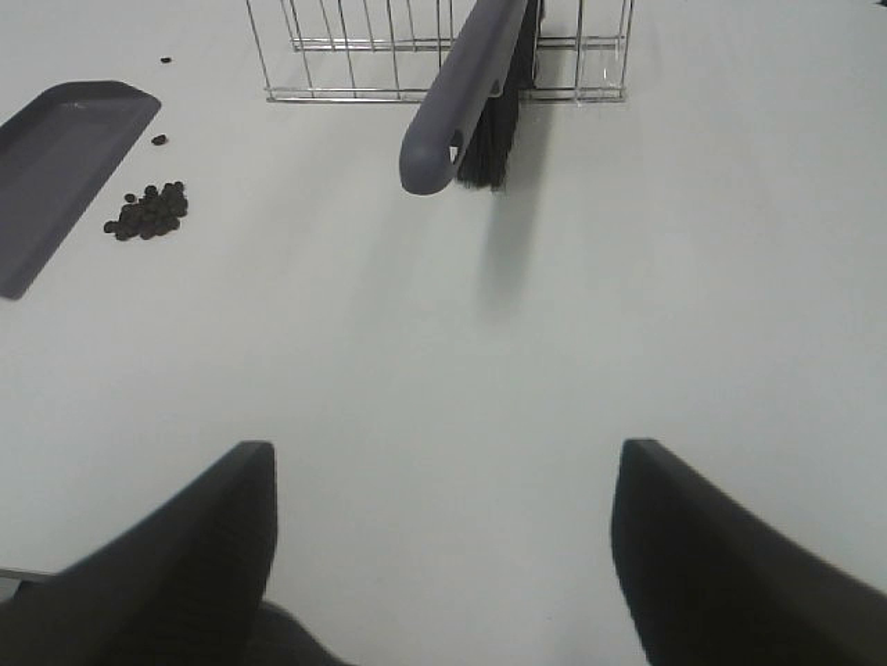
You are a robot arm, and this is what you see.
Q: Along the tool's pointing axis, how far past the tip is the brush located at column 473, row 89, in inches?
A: 11.0 inches
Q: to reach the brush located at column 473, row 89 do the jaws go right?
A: yep
